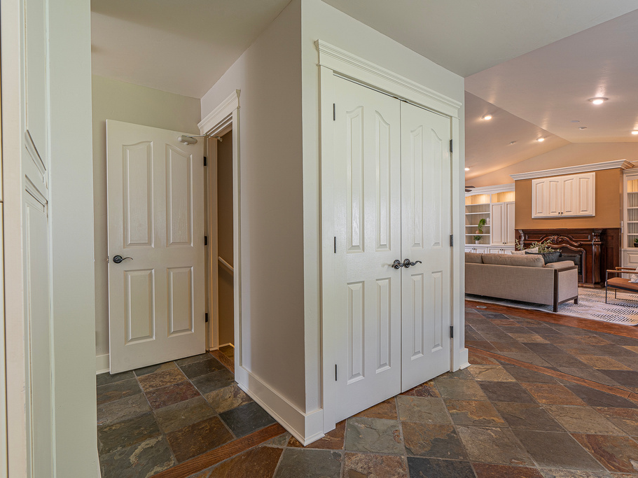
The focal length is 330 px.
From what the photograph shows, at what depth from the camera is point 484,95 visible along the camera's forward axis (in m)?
4.56

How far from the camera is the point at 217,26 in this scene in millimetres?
2123

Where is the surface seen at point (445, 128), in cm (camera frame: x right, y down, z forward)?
(102, -90, 266)

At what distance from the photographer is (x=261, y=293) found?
2262mm

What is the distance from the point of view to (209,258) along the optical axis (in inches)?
129

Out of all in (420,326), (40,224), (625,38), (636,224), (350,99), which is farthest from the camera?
(636,224)

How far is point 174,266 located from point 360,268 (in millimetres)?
1875

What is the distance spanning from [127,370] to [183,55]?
261 centimetres

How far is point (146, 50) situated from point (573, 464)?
3641 mm

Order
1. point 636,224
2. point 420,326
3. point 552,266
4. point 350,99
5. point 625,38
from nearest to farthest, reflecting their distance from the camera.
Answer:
point 350,99
point 420,326
point 625,38
point 552,266
point 636,224

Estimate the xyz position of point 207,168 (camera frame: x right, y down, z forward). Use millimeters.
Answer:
(-1091, -694, 3267)

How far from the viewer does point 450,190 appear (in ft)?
8.91

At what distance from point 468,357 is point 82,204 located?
3.15 metres

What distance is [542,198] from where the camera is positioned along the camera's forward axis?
26.3ft

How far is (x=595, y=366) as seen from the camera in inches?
111

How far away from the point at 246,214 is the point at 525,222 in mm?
8407

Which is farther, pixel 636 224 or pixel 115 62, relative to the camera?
pixel 636 224

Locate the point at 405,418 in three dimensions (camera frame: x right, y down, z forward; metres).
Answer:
(0.54, 1.12, 2.04)

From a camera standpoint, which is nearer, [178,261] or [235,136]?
[235,136]

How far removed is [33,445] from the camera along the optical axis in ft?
1.32

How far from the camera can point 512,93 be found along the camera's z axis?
447cm

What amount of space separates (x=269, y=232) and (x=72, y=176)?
1.20 metres

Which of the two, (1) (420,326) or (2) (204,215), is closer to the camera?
(1) (420,326)
